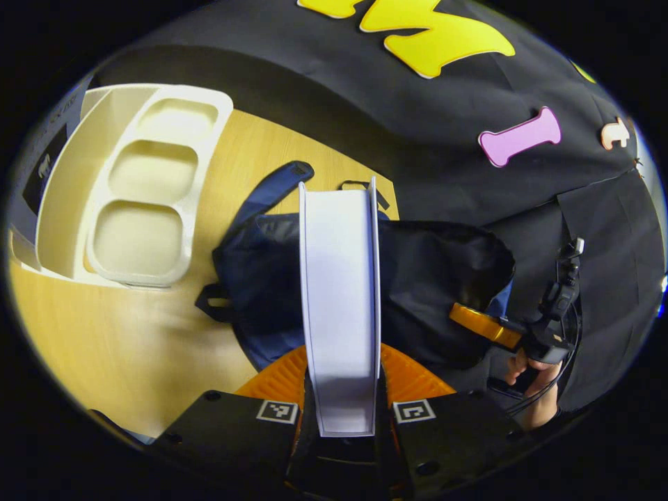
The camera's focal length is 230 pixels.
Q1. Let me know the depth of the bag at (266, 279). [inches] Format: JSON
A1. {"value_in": 12.3}

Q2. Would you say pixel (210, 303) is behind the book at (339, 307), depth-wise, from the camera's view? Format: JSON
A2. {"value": true}

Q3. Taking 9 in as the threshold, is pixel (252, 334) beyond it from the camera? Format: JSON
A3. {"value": true}

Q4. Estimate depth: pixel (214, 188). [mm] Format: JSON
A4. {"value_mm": 334}

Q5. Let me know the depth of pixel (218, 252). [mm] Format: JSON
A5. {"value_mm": 287}

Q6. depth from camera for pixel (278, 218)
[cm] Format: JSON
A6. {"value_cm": 30.8}

